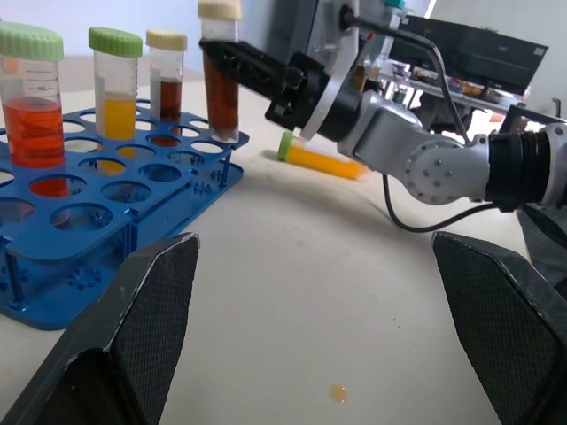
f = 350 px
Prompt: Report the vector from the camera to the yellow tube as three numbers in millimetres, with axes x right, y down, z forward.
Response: (17, -73, 424)

